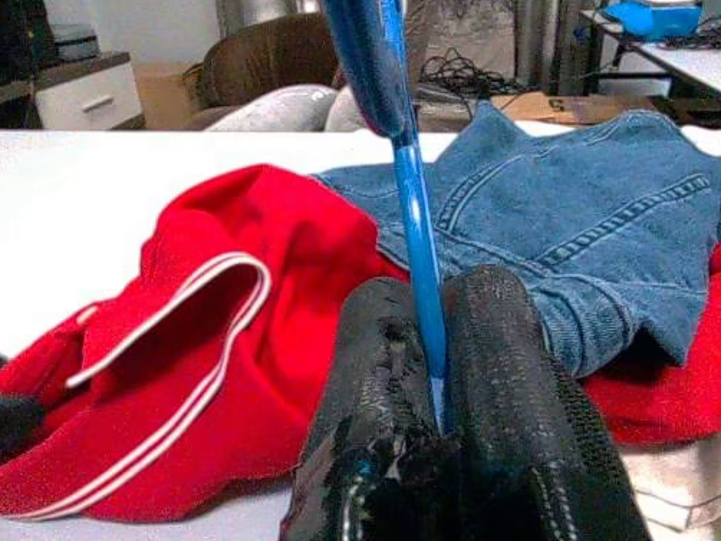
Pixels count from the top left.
i need the depth for the spot at pixel (655, 251)

Approximately 253mm

Please report the distance between the lens and the spot at pixel (668, 299).

Approximately 216mm

Now determine: the spot at pixel (466, 445) or the spot at pixel (168, 358), which is farther from the camera?

The spot at pixel (168, 358)

How far does the camera sit from the spot at pixel (89, 280)?

Approximately 448mm

100mm: is the spot at pixel (25, 445) farther than that from the camera?

Yes

